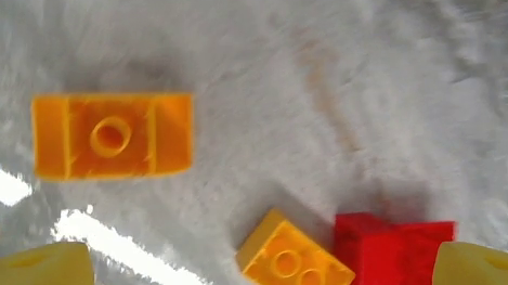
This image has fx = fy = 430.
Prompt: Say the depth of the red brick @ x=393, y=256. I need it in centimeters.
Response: 19.9 cm

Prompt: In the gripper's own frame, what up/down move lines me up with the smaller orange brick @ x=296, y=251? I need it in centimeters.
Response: 7.7 cm down

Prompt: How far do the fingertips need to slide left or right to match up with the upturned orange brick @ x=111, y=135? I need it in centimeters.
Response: 5.7 cm left

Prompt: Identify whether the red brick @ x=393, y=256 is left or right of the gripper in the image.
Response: Right

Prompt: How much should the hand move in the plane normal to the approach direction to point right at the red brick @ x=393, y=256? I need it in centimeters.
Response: 6.2 cm right / 7.8 cm down

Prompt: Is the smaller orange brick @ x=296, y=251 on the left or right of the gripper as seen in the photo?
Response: Right

